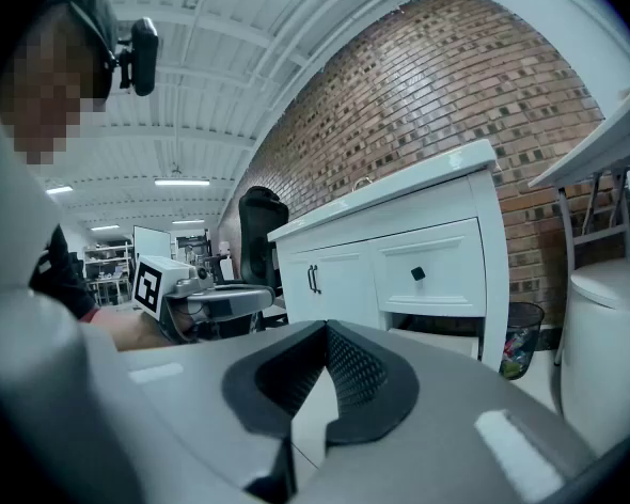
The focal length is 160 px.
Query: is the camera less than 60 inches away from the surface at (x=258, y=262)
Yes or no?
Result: Yes.
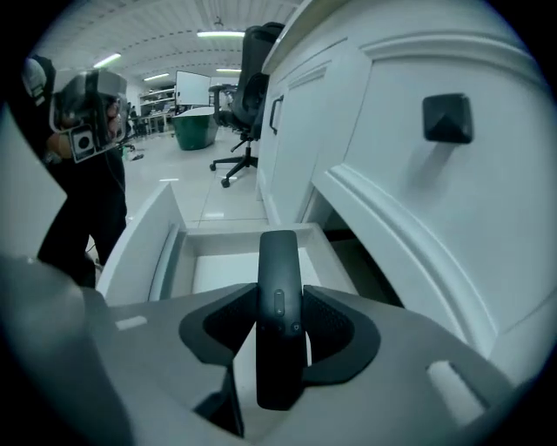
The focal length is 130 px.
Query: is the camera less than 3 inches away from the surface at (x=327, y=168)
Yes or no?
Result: No.
